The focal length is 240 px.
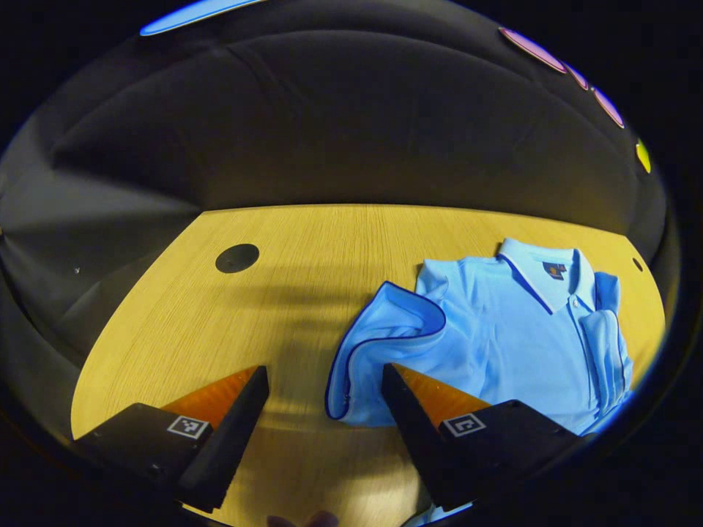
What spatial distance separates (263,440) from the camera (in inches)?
3.76

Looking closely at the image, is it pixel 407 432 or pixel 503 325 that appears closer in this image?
pixel 407 432

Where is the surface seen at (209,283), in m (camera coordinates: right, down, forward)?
(-0.137, 0.022, 0.197)

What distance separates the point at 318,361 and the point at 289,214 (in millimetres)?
222

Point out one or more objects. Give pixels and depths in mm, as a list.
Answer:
- shirt [501, 329]: 167 mm
- table [208, 322]: 160 mm

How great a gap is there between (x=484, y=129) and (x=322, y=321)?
11.41 inches

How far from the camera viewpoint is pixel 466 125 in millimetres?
197

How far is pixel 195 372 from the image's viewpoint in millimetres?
123

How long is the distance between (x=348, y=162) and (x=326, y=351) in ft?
0.760

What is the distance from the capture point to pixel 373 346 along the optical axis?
147mm

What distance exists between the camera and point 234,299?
0.183 metres

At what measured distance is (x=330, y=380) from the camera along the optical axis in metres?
0.131

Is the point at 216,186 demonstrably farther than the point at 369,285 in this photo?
Yes

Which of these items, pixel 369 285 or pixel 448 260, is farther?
pixel 448 260

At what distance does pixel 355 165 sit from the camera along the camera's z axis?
26.0cm

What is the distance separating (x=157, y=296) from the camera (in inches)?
7.03

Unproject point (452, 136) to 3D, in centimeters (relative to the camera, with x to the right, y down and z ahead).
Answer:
(12.1, -16.3, 21.4)

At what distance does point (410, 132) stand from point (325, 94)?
0.101 m
